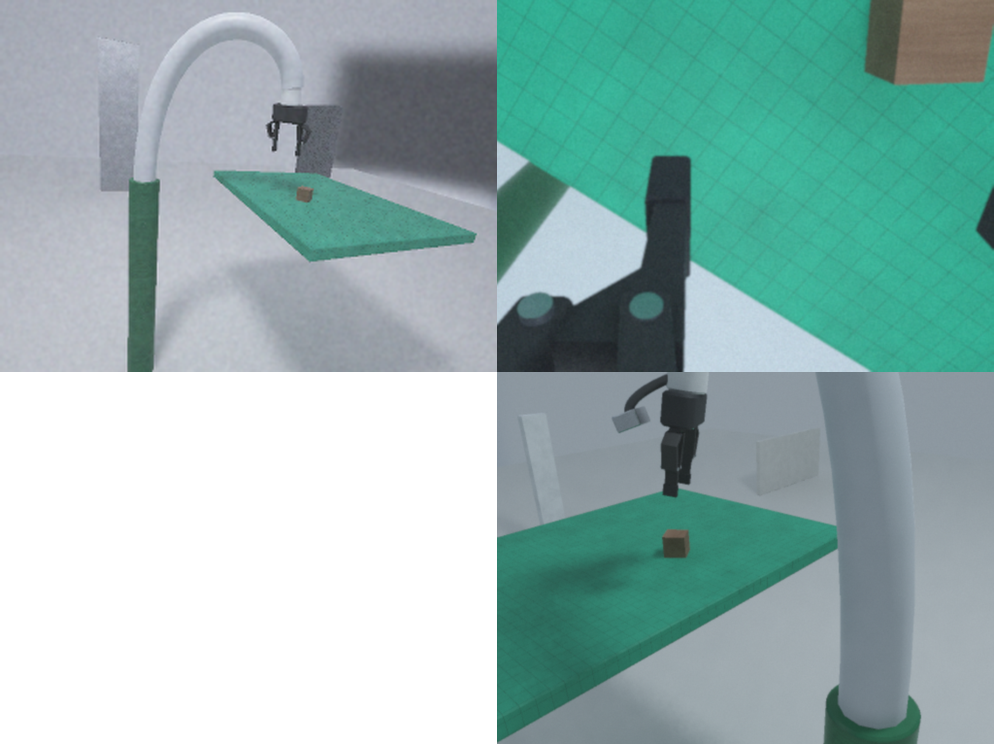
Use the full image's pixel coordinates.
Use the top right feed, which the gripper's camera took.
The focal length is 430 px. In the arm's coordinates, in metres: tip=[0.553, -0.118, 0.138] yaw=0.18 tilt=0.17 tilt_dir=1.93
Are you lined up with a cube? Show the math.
Cube: at (930, 37)
Going straight down, the gripper lands at: (765, 87)
Gap right in the image ≈ 0.066 m
Gap up in the image ≈ 0.031 m
Image right, in the arm's axes = (cos(yaw), sin(yaw)) = (cos(0.18), sin(0.18)) = (0.984, 0.179)
Image up, in the arm's axes = (-sin(yaw), cos(yaw)) = (-0.179, 0.984)
Move = gap right × image right + gap up × image up = 0.066 × (0.984, 0.179) + 0.031 × (-0.179, 0.984) = (0.059, 0.042) m
New position = tip + move = (0.553, -0.118) + (0.059, 0.042) = (0.612, -0.076) m
Distance to move = √(0.059² + 0.042²) = 0.072 m
Lined up (within 0.02 m)? 0.072 ≥ 0.02, so no
